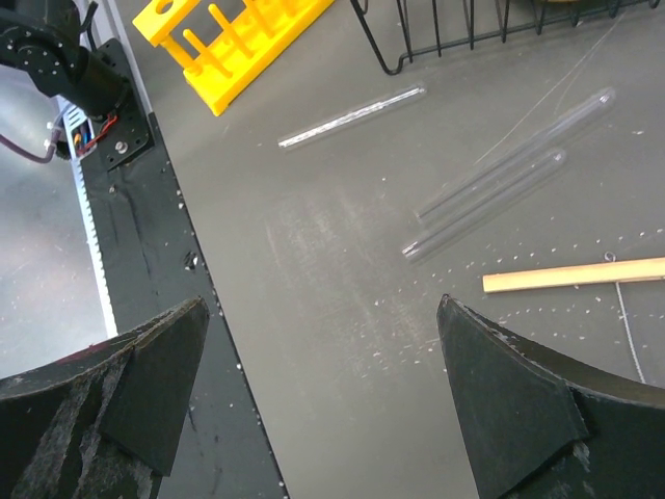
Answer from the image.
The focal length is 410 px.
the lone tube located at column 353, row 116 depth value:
0.39 meters
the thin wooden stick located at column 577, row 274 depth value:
0.28 meters
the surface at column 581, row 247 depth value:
0.30 meters
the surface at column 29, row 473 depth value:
0.06 meters
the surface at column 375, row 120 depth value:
0.38 meters
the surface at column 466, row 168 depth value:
0.34 meters
